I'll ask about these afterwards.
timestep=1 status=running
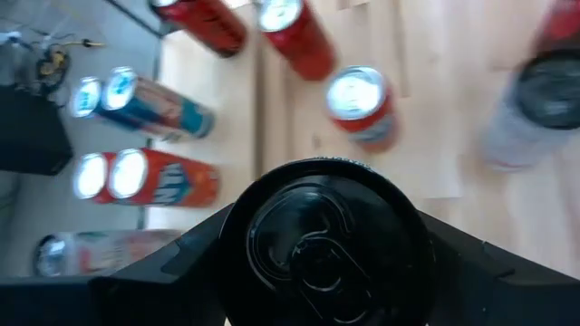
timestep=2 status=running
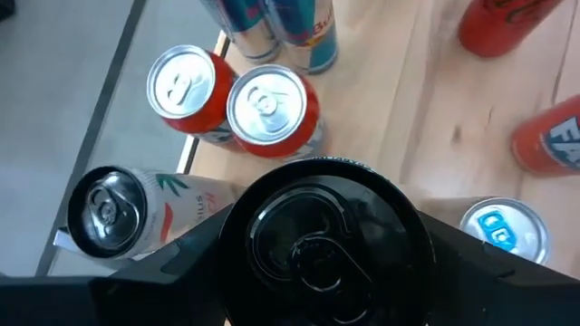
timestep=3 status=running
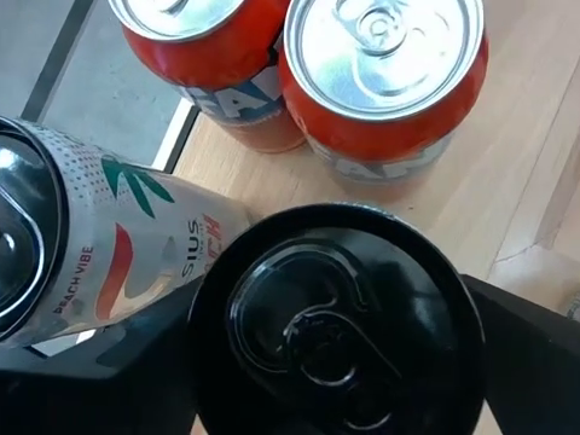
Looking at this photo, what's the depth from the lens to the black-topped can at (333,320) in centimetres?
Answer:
roughly 8.0 centimeters
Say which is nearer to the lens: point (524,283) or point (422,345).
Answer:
point (422,345)
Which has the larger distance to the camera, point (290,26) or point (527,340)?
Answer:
point (290,26)
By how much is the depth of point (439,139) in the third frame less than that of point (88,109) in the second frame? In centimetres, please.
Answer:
134.7 centimeters
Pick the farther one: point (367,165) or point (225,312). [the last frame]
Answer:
point (367,165)
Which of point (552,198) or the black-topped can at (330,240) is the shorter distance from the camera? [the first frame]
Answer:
the black-topped can at (330,240)
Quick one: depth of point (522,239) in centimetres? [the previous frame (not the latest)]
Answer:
roughly 18.1 centimeters
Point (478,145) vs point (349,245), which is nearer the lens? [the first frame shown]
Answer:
point (349,245)
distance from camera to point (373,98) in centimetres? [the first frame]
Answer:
roughly 26.4 centimeters
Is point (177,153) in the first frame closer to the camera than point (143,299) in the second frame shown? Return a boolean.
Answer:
false
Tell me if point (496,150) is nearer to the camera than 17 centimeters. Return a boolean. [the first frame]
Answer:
false
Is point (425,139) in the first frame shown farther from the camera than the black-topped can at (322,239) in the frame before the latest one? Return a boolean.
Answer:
true
